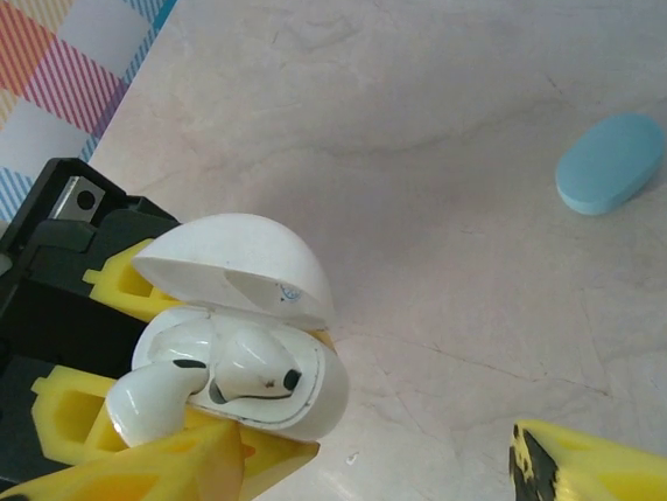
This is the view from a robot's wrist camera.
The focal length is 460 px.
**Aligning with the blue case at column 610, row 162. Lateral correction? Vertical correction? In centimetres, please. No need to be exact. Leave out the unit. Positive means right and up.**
+13, +2

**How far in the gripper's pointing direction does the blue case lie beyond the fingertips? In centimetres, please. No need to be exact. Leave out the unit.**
18

